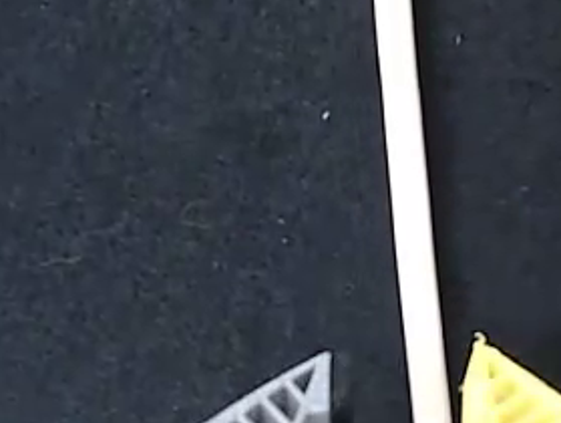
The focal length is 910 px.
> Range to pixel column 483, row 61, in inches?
~5.7 in
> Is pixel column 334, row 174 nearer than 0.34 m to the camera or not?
Yes
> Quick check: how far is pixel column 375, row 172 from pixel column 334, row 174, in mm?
~7 mm
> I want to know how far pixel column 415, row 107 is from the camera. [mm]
~143 mm
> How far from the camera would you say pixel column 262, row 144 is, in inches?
~6.0 in
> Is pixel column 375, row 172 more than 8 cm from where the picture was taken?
Yes
